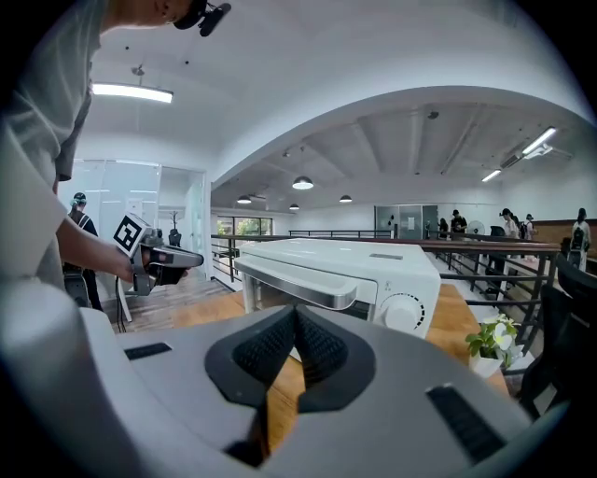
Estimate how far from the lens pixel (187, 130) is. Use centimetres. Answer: 203.5 cm from the camera.
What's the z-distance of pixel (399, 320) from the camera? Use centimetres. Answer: Estimated at 12.6 cm.
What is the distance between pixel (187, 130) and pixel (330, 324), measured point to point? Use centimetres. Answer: Looks like 383.7 cm.
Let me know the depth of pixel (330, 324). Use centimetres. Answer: That's 8.3 cm.
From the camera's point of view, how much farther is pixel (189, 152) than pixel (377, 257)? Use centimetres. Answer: 199.6 cm behind.
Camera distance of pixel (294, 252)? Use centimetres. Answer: Pixel (294, 252) sits about 26.7 cm away.
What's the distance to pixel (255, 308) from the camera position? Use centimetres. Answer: Estimated at 39.5 cm.
